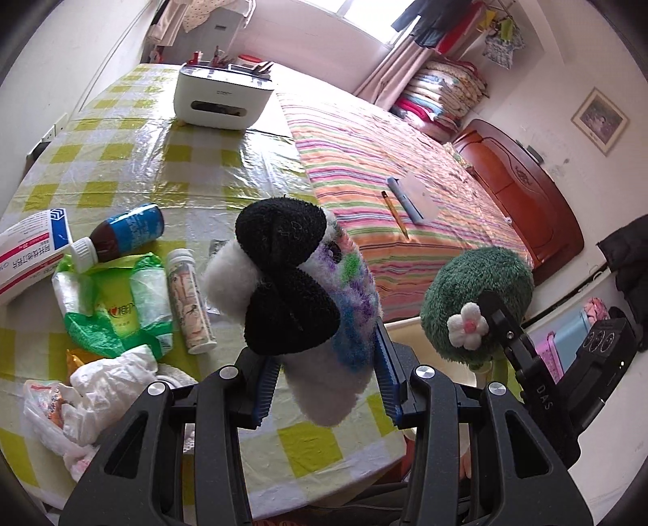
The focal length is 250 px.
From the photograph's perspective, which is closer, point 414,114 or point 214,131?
point 214,131

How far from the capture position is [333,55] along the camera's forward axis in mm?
1984

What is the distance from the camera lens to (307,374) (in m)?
0.094

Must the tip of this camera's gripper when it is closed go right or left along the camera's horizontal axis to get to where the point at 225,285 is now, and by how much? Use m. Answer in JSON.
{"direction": "left", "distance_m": 0.031}

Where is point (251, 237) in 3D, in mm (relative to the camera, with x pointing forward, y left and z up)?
(76, 23, 9)

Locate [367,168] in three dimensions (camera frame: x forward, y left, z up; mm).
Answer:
(634, -115, 264)

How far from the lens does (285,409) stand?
0.216 meters

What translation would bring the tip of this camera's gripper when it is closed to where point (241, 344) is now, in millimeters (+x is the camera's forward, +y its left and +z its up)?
(105, 84, -46)

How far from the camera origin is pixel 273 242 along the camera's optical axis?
7.6 centimetres

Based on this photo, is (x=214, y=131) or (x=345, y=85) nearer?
(x=214, y=131)

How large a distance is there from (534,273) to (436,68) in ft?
7.851

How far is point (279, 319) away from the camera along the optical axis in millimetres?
76

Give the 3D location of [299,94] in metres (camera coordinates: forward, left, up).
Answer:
(0.834, 0.105, 0.695)

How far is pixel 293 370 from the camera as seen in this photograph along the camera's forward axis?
9.4 centimetres

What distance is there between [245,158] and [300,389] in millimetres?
433

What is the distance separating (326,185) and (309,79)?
1.104m

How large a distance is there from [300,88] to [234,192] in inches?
33.95

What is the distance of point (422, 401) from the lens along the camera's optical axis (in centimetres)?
6.8

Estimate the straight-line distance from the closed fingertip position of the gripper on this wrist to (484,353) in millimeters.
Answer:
130

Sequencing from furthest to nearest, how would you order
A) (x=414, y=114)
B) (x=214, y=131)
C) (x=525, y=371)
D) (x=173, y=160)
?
(x=414, y=114) → (x=214, y=131) → (x=173, y=160) → (x=525, y=371)

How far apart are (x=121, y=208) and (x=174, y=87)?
1.702 feet

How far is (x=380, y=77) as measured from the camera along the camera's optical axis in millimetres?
2196

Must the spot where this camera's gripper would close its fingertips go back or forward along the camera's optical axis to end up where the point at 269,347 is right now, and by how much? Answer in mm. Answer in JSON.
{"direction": "back", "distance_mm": 52}

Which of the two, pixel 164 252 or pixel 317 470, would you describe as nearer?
pixel 317 470

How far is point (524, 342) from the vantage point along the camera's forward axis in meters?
0.120

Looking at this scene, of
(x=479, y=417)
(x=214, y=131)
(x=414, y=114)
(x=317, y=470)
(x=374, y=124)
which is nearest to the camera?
(x=479, y=417)

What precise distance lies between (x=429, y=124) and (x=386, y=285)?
236.7 cm
